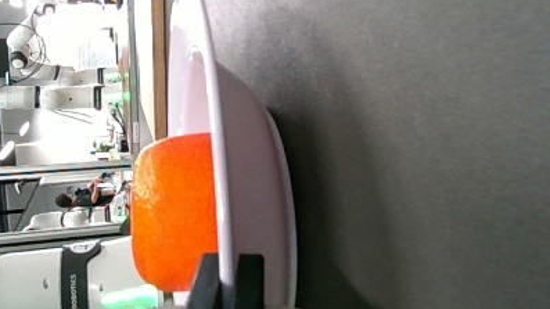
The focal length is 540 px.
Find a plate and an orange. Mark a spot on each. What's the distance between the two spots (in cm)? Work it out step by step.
Plate: at (223, 103), depth: about 17.6 cm
Orange: at (173, 211), depth: about 20.2 cm
Offset across the image: about 4.6 cm
Depth offset = 20.2 - 17.6 = 2.6 cm
Straight-line distance = sqrt(offset across the image^2 + depth offset^2) = sqrt(4.6^2 + 2.6^2) = 5.3 cm
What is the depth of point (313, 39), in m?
0.19
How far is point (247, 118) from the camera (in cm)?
18.1
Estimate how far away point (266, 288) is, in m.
0.17
